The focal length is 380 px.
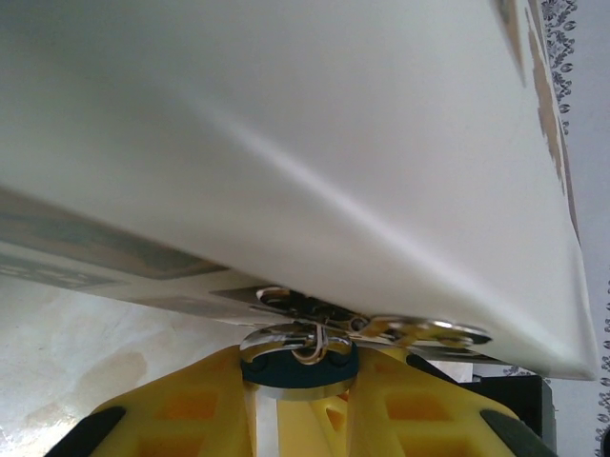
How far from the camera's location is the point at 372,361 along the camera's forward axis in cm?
8.3

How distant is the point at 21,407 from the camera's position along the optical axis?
111 mm

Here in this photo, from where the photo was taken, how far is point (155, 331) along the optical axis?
0.146 m

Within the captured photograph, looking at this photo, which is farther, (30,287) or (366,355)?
(30,287)

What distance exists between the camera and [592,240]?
0.559 metres

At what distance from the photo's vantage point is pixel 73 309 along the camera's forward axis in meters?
0.121

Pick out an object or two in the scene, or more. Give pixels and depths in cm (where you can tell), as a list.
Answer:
- blue padlock (300, 369): 7.8 cm
- white box (315, 143)

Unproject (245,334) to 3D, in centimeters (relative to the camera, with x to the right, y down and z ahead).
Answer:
(-2.6, 5.1, 18.5)

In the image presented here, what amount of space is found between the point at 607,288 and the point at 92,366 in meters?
0.683

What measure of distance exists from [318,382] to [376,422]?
0.061 feet

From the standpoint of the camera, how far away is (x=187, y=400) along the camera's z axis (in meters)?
0.071

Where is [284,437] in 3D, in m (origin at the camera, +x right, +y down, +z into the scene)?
(-0.004, 0.062, 0.112)

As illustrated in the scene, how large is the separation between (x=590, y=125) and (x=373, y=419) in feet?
2.196

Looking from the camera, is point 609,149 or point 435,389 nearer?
point 435,389

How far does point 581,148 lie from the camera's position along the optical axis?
556 mm

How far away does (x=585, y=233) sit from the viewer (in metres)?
0.563

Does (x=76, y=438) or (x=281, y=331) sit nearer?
(x=76, y=438)
